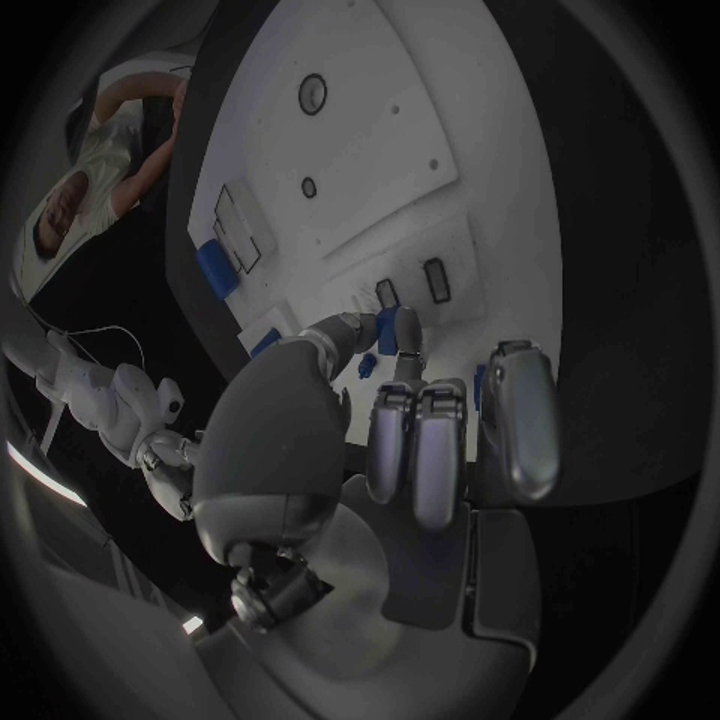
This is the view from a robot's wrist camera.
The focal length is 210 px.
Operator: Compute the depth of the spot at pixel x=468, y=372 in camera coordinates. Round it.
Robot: The spot at pixel x=468, y=372 sits about 6 in away.
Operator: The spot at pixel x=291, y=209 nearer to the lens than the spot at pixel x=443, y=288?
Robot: No
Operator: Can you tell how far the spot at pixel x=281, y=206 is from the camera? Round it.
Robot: Somewhere near 6 in.
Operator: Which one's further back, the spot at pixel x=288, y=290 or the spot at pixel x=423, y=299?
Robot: It would be the spot at pixel x=288, y=290.
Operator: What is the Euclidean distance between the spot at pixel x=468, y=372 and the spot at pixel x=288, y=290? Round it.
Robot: It comes to 7 in.
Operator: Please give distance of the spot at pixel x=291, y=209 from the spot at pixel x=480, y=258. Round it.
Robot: Straight line: 6 in.
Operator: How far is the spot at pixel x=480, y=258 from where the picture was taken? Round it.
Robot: It's 4 in away.
